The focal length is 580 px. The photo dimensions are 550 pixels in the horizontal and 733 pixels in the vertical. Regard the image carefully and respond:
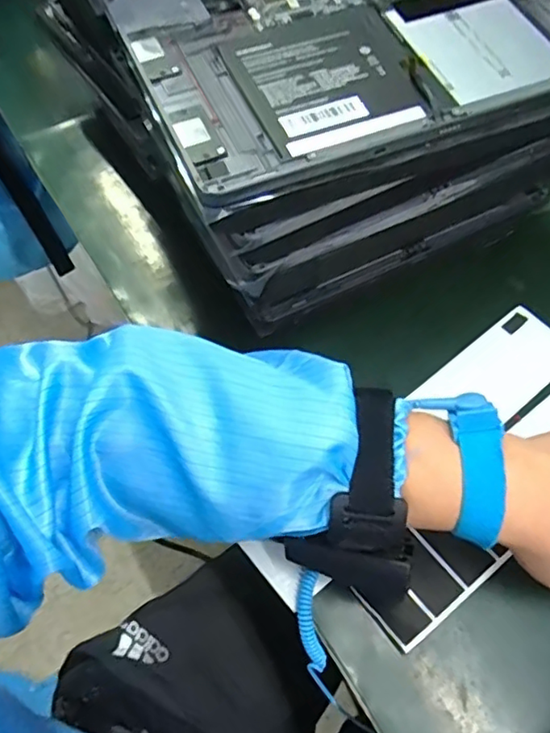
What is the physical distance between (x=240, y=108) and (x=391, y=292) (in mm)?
172

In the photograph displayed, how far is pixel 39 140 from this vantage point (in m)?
0.535

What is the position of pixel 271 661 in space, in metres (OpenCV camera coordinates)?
(-0.003, 0.243, 0.465)

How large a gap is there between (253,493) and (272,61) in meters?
0.223

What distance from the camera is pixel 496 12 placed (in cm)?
33.5

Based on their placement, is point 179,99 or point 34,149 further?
point 34,149

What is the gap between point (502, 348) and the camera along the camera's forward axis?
41.1 centimetres

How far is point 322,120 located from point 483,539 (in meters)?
0.217

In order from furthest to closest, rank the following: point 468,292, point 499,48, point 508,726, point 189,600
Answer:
point 189,600 → point 468,292 → point 499,48 → point 508,726

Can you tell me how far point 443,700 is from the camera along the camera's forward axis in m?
0.298

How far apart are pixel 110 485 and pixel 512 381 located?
0.900 ft

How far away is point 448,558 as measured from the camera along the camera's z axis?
0.334 metres

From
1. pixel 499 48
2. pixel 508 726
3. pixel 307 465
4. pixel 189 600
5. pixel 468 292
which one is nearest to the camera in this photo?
pixel 307 465

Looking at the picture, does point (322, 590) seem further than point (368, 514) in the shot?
Yes

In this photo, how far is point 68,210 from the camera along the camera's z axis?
0.493 meters

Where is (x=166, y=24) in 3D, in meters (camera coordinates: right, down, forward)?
(-0.057, -0.183, 0.333)

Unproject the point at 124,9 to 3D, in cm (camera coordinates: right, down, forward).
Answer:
(-8.1, -19.4, 34.0)

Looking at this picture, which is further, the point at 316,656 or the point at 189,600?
the point at 189,600

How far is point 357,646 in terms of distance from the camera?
12.29 inches

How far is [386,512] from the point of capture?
0.854 feet

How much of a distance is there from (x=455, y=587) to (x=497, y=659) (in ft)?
0.143

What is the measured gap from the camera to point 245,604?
47.3cm
